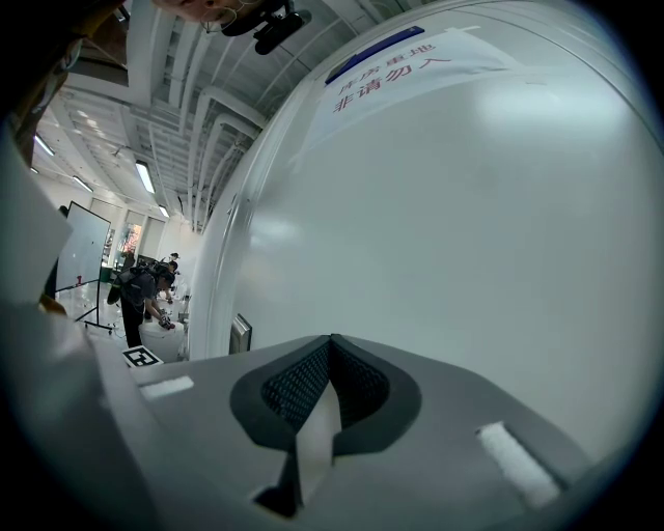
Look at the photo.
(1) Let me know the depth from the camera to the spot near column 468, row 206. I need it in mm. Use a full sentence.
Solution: The spot near column 468, row 206 sits 61 millimeters from the camera.
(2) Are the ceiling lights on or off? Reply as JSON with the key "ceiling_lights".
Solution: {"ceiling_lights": "on"}
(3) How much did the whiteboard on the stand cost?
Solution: The photo can't show what the whiteboard cost.
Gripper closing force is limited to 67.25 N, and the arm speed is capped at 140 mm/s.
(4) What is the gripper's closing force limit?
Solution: 67.25 N
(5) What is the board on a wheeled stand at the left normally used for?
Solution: Writing and drawing on
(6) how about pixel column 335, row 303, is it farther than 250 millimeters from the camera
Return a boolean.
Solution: false
